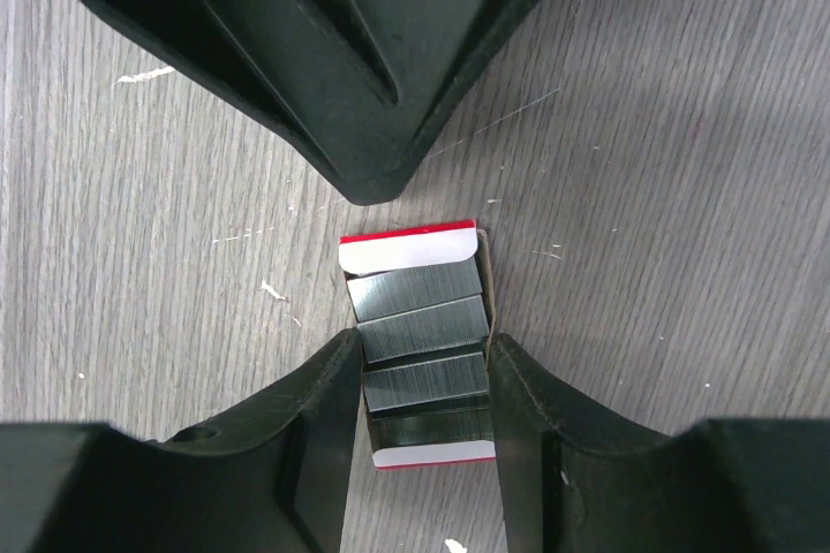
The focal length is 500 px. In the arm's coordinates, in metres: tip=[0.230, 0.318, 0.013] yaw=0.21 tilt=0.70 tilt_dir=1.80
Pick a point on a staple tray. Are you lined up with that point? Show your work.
Staple tray: at (412, 248)
Spot straight below the gripper: (423, 342)
Offset right in the image: about -0.002 m
Offset up in the image: about 0.029 m
Image right, in the arm's axes = (cos(yaw), sin(yaw)) = (cos(0.21), sin(0.21)) = (0.978, 0.208)
Image up, in the arm's axes = (-sin(yaw), cos(yaw)) = (-0.208, 0.978)
Move = offset right * image right + offset up * image up = -0.002 * (0.978, 0.208) + 0.029 * (-0.208, 0.978) = (-0.008, 0.028) m
Goal = tip + move = (0.230, 0.318) + (-0.008, 0.028) = (0.222, 0.346) m
Distance to move = sqrt((-0.008)^2 + 0.028^2) = 0.029 m
Lined up (within 0.02 m)? 0.029 >= 0.02, so no
